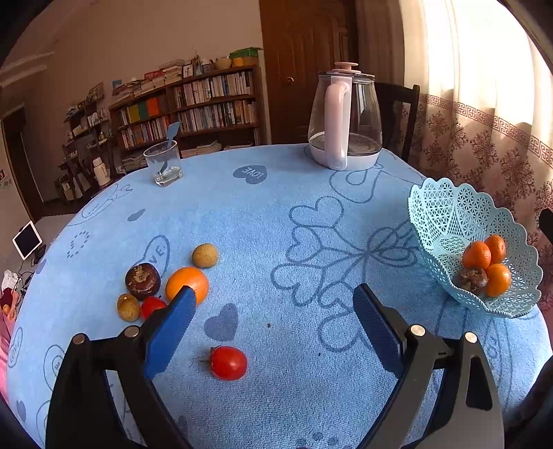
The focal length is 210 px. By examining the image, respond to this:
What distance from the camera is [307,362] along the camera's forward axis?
134 millimetres

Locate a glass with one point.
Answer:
(164,162)

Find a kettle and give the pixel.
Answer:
[346, 121]

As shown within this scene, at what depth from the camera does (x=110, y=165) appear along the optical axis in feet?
5.652

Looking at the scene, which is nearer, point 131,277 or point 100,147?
point 131,277

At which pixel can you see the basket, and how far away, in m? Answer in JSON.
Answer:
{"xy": [449, 214], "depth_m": 0.224}

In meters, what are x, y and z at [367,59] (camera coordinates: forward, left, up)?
(1.088, -0.685, 1.246)

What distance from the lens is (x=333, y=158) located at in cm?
32.5

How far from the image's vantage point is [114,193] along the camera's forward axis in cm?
37.5

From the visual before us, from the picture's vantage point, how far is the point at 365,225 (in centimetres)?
24.7

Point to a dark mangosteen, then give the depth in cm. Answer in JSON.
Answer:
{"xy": [142, 275], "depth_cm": 18.4}

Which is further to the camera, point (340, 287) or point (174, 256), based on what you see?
point (174, 256)

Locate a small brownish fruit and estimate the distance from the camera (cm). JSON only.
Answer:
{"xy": [128, 306], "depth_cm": 15.6}

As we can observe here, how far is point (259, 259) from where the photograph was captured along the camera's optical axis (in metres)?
0.220

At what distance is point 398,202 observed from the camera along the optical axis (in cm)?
27.9

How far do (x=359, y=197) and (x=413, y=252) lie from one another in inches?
4.62

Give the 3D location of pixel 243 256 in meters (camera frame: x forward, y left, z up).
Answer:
(0.226, 0.033, -0.031)

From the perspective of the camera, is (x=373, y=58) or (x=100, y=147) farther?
(x=100, y=147)

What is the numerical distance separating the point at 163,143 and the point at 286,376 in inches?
18.07

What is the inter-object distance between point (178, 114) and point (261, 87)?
31.69 inches

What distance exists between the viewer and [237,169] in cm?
39.7

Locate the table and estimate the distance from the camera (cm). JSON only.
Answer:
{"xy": [277, 214], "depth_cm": 27.4}

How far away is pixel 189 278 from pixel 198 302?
0.023m
